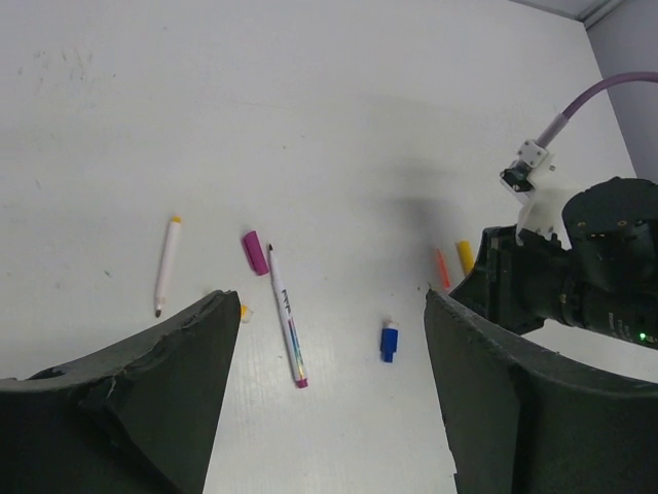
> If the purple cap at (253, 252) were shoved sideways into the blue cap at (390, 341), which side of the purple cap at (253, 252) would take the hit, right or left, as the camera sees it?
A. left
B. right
B
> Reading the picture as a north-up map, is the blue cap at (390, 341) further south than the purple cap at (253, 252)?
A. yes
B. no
A
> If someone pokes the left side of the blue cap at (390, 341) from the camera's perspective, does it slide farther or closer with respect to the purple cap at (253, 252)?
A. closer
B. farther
B
